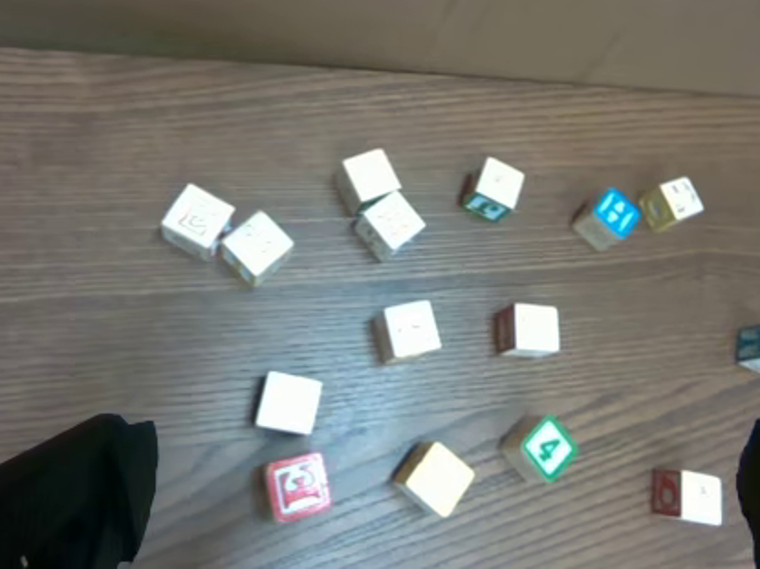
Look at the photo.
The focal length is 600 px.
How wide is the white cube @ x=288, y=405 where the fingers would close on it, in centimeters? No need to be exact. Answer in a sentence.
The white cube @ x=288, y=405 measures 3 centimetres across.
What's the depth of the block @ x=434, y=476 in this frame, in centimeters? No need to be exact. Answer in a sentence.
The block @ x=434, y=476 is at a depth of 34 centimetres.
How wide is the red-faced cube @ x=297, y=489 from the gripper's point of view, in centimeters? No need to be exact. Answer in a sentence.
The width across the red-faced cube @ x=297, y=489 works out to 3 centimetres.
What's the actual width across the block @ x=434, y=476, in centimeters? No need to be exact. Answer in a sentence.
Measured across, the block @ x=434, y=476 comes to 4 centimetres.
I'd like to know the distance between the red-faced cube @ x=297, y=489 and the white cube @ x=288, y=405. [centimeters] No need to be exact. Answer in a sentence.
Measured point to point, the red-faced cube @ x=297, y=489 and the white cube @ x=288, y=405 are 4 centimetres apart.
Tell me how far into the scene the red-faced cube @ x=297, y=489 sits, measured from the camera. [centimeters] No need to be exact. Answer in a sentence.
The camera sees the red-faced cube @ x=297, y=489 at a depth of 31 centimetres.
